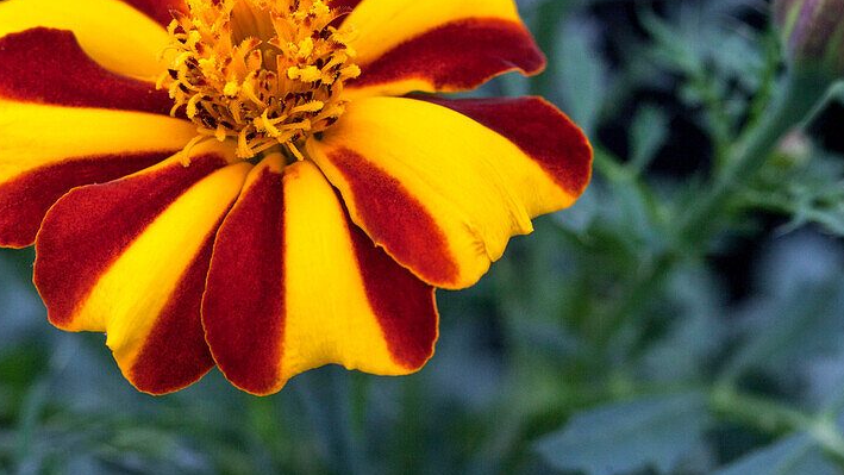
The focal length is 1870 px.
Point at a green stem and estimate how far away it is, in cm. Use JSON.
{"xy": [723, 187], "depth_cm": 14.2}
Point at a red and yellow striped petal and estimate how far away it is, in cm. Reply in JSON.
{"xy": [452, 177], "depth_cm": 12.3}
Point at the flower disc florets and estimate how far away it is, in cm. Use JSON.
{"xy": [258, 60], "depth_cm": 13.3}
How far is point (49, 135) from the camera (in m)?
0.128
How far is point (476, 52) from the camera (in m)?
0.130
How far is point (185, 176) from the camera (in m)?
0.127
